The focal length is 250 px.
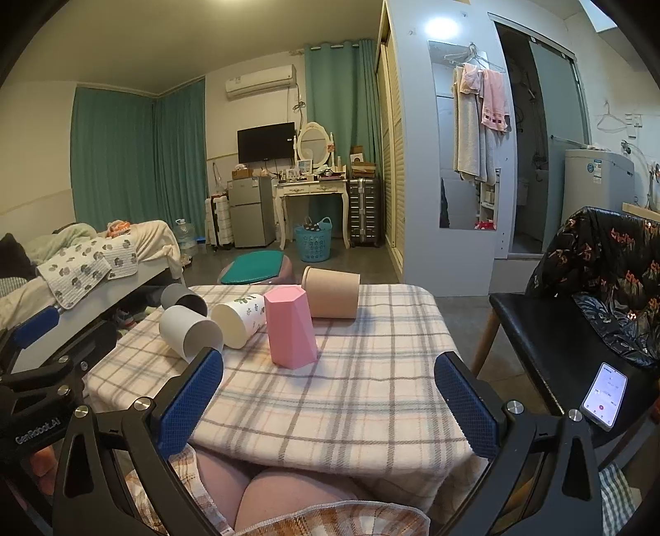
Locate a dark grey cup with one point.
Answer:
[182,300]

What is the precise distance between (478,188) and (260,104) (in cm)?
268.3

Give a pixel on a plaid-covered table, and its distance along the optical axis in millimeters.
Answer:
[371,392], 268 millimeters

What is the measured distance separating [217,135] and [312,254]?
2.19 metres

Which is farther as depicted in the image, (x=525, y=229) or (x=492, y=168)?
(x=525, y=229)

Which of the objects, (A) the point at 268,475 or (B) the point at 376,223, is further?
(B) the point at 376,223

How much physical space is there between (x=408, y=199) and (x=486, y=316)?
0.82 meters

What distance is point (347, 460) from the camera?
0.617 ft

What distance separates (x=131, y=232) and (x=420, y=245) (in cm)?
184.5

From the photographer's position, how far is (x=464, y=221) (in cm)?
135.8

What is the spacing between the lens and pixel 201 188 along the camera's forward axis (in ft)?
10.06

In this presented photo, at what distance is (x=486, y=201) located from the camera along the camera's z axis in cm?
127.7

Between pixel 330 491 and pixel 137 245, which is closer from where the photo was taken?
pixel 330 491

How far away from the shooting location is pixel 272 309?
0.971 feet

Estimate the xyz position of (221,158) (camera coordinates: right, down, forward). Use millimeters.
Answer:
(-1424, -1561, 2859)

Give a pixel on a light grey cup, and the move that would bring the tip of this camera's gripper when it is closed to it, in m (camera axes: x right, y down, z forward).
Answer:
(188, 330), offset (-0.184, 0.032, 0.159)

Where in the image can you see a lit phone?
(604, 395)

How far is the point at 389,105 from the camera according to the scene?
176.1 cm

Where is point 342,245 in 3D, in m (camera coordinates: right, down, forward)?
(0.137, -0.354, 2.762)

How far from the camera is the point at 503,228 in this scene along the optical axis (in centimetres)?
131.2

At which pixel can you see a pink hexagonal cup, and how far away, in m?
(290, 326), 0.299 m

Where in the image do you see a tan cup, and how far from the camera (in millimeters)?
(332, 298), 389 millimeters

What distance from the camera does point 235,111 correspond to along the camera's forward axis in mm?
2586
